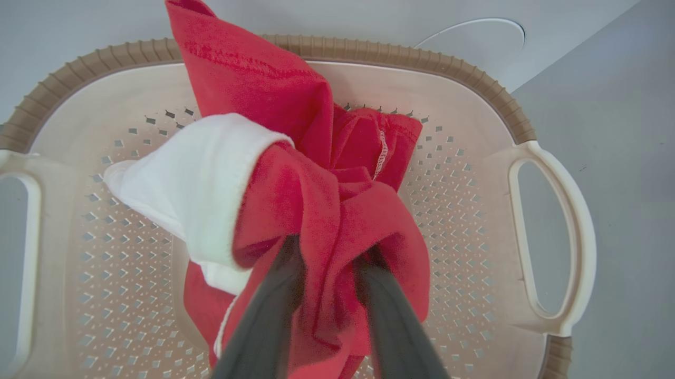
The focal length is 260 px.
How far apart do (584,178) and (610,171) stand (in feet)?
0.168

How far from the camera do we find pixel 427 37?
18.6cm

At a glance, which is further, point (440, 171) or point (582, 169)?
point (582, 169)

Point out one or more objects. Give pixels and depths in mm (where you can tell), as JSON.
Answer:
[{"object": "basket", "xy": [463, 174], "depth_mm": 188}, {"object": "clothes", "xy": [295, 174]}]

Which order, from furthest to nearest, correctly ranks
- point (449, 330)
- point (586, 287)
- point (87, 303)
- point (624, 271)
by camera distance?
point (624, 271)
point (449, 330)
point (87, 303)
point (586, 287)

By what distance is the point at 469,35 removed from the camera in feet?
0.624

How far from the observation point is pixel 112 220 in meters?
0.174

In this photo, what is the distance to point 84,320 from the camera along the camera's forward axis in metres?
0.147

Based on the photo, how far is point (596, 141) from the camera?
13.41 inches

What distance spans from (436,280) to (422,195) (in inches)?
2.89

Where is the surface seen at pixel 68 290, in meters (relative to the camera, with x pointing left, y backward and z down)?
(0.156, -0.141, 0.062)

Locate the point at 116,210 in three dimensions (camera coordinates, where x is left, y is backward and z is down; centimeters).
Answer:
(15.6, -17.7, 1.8)

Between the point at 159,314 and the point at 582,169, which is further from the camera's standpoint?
the point at 582,169

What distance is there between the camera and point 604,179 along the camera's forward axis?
12.91 inches

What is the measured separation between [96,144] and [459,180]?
239 mm

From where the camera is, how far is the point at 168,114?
15.1 cm

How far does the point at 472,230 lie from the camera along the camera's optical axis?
18.7cm

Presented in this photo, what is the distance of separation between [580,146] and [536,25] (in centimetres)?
23.5
